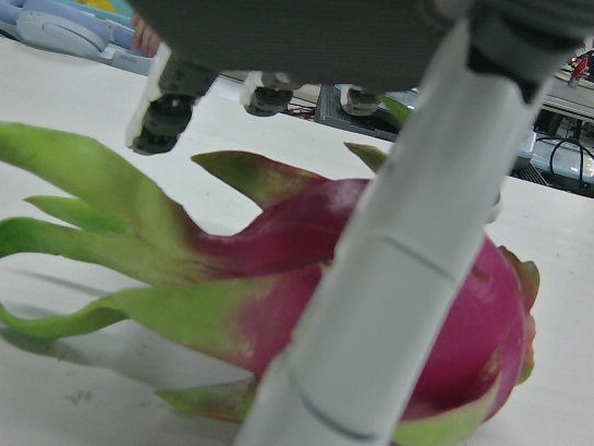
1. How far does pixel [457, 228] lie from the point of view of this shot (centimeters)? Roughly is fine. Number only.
7
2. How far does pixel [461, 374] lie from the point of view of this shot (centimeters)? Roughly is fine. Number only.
15
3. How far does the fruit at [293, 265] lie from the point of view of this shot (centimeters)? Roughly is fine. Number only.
16
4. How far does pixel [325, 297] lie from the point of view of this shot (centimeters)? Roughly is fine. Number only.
7
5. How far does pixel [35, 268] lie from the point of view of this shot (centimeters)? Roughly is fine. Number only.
25
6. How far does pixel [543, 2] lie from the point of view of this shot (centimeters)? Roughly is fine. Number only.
6
